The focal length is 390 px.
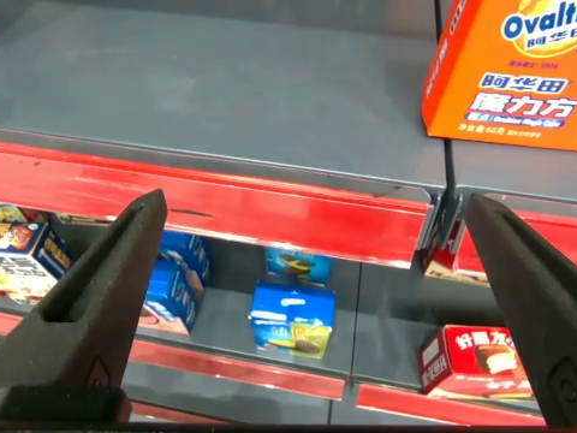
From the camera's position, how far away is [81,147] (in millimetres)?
232

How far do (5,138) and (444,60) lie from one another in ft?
0.84

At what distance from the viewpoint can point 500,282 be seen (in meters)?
0.10

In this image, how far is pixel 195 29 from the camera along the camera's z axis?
298mm

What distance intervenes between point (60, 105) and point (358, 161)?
0.19 meters

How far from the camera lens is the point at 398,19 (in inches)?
12.02

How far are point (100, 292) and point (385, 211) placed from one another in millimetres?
157

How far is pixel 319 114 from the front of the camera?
9.76 inches

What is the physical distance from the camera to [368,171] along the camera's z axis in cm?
22.3

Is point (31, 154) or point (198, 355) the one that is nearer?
point (31, 154)

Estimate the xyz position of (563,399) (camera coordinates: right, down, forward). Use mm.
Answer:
(56, 37, 80)

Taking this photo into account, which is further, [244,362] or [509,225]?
[244,362]

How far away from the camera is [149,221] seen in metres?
0.11

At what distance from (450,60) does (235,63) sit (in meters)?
0.15

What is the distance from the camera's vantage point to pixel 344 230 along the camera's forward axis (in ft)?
0.72

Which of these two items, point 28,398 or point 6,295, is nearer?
point 28,398

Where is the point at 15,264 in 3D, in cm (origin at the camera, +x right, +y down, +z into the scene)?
(-35.7, 6.2, 51.3)

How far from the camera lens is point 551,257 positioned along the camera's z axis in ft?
0.30

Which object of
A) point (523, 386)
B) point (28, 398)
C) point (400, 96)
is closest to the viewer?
point (28, 398)

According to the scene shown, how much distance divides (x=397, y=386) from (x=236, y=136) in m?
0.46

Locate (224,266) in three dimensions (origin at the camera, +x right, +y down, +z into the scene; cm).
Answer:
(-10.4, 8.0, 63.7)

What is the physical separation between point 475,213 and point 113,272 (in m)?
0.10

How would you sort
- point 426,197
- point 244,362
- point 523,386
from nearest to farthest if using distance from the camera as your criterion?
point 426,197
point 523,386
point 244,362
